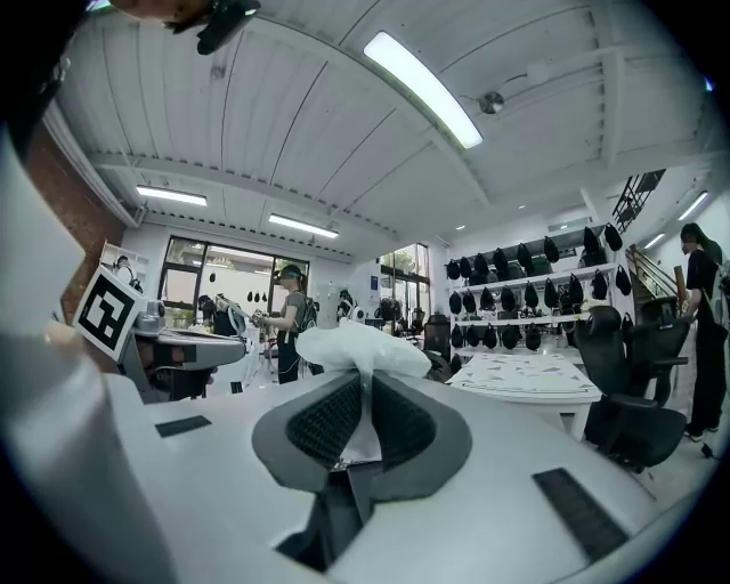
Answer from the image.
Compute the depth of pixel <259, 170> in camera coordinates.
1.83 m.
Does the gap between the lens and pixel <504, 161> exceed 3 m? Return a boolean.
False
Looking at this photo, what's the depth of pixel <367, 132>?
1.43 m.
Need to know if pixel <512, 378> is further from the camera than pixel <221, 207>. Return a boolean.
False
